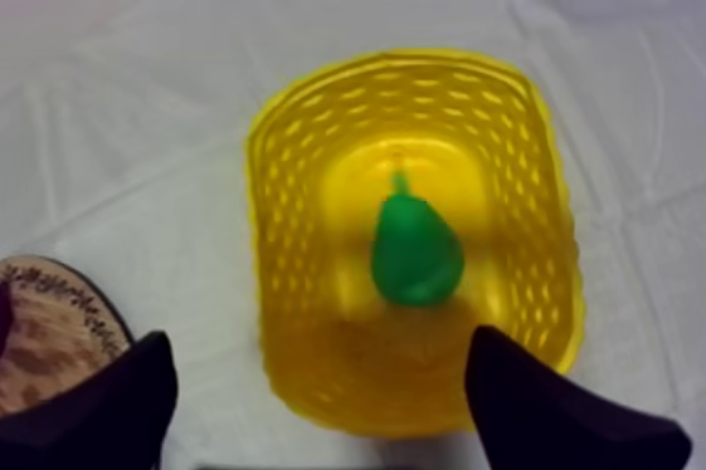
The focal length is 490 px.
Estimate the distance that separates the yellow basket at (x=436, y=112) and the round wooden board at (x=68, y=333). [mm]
365 millimetres

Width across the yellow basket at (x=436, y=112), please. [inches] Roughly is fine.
7 inches

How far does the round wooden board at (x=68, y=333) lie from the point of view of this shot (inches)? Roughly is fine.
15 inches

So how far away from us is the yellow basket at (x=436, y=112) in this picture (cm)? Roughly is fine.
34 centimetres

